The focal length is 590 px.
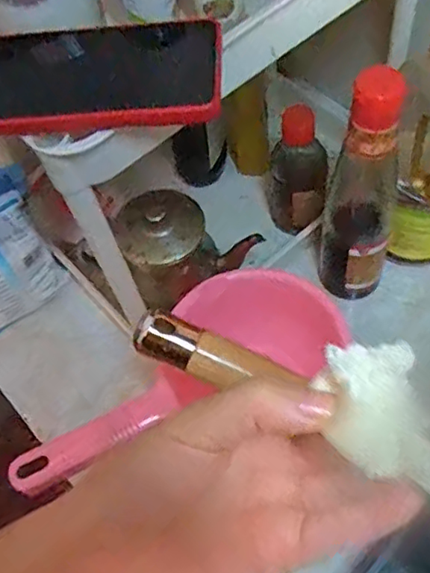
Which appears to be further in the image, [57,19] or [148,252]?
[148,252]

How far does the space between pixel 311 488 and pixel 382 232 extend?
31.6 centimetres

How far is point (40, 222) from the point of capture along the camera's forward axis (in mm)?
560

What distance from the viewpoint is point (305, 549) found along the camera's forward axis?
214 mm

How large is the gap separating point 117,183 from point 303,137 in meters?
0.21

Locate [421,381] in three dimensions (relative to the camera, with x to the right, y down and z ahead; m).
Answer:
(0.214, 0.099, 0.603)

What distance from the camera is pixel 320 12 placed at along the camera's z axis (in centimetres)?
38.9

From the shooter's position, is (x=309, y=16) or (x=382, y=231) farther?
(x=382, y=231)

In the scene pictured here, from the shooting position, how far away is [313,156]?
54.5 centimetres

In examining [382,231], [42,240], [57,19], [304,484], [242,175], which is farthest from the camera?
[242,175]

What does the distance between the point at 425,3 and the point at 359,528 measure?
430 millimetres

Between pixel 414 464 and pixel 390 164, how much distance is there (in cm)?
31.7

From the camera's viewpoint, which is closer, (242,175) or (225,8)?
(225,8)

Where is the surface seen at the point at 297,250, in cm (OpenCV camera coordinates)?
(8.4, -3.7, 59.7)

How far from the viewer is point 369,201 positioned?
48.9 centimetres

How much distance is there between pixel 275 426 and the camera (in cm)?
19.4

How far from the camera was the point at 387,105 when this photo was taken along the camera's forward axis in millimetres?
397

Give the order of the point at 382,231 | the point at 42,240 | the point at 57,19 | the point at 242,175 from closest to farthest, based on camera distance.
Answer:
the point at 57,19
the point at 382,231
the point at 42,240
the point at 242,175

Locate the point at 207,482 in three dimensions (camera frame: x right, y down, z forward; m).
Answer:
(-0.002, 0.067, 0.205)

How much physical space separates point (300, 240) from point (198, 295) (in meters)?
0.14

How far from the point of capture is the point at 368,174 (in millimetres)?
476

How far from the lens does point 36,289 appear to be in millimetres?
603

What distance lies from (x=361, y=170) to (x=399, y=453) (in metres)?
0.33
